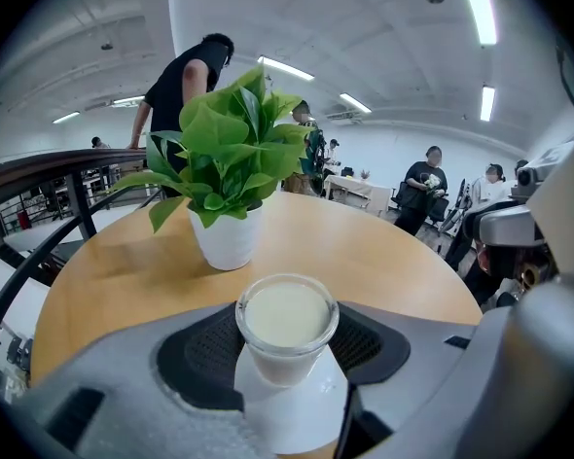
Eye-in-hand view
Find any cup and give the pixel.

x=287, y=325

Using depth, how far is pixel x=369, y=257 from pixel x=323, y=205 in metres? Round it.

Around 0.4 m.

